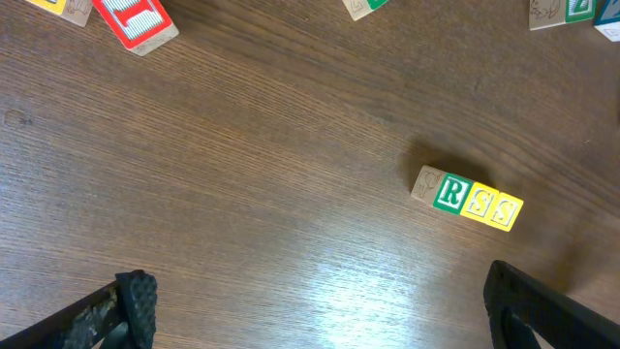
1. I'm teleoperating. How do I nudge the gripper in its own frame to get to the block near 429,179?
10.0 centimeters to the right, 4.7 centimeters down, 16.3 centimeters forward
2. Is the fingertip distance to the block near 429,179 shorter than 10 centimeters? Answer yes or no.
no
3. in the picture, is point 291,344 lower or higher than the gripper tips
lower
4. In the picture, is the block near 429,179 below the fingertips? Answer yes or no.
no
